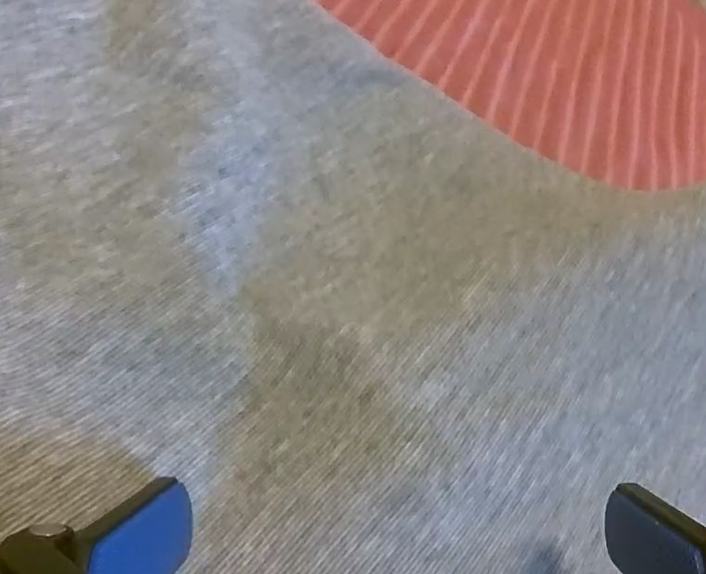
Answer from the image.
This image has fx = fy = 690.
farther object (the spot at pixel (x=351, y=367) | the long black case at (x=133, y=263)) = Not in view.
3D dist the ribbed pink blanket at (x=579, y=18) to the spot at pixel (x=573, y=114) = 11 centimetres.
